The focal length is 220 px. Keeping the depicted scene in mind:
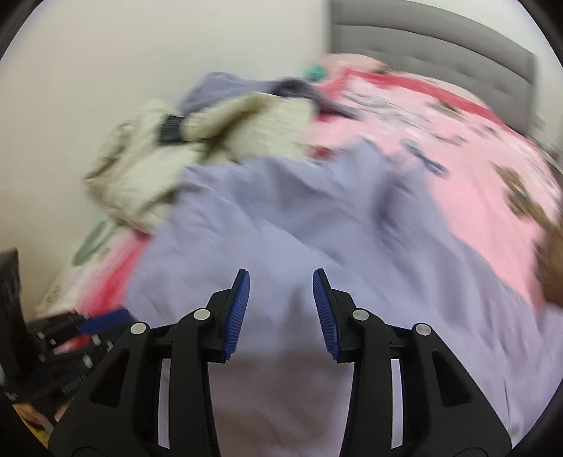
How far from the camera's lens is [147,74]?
39.7 cm

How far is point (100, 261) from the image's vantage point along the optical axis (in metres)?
0.29

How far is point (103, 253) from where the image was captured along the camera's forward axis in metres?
0.31

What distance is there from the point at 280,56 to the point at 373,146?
2.932 ft

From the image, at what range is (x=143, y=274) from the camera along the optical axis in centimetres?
21.0

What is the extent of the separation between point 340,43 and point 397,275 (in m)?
1.55

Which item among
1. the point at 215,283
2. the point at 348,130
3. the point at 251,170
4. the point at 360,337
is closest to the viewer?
the point at 360,337

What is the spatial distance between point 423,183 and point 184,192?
286mm

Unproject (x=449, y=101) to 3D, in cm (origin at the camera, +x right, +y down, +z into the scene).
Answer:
(76.6, -56.5, 64.4)

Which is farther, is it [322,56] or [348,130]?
[322,56]

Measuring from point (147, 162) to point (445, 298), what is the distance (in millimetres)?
472

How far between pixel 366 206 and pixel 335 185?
0.04 metres

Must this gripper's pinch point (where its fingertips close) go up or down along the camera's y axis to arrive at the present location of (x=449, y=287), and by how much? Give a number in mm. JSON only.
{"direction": "down", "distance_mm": 27}

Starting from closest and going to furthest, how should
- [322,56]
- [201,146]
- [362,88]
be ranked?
[201,146] → [362,88] → [322,56]

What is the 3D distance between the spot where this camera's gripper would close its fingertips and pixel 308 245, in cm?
8.4

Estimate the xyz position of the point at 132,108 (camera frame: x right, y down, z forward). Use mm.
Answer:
(-390, -308, 413)

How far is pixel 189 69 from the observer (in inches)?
19.51

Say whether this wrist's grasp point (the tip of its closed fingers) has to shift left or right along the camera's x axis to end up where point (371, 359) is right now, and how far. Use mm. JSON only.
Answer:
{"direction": "right", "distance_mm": 27}

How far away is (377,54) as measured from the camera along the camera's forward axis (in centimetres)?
94.4

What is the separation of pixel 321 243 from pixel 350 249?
0.03 meters

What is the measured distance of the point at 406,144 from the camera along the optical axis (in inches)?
16.75

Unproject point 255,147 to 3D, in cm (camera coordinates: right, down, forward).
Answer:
(-3.6, -11.2, 29.8)

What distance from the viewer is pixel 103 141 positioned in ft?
1.26

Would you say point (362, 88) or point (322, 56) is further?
point (322, 56)

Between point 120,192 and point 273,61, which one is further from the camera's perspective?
point 273,61

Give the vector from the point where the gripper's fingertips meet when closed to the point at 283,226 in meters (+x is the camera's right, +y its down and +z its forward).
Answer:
(0.002, -0.036, 0.090)

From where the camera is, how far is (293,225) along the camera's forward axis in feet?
0.71
